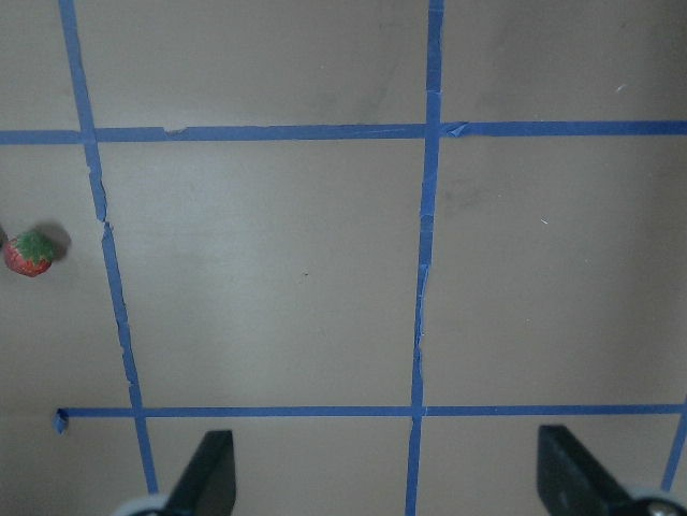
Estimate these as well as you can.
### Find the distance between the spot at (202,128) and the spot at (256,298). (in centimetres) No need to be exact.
around 13 centimetres

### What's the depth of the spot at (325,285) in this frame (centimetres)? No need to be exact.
around 39 centimetres

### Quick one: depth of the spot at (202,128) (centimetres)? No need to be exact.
around 35 centimetres

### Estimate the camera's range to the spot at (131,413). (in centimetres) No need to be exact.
around 43 centimetres

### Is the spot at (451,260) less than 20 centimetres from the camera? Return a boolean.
false

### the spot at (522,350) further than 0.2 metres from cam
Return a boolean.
true

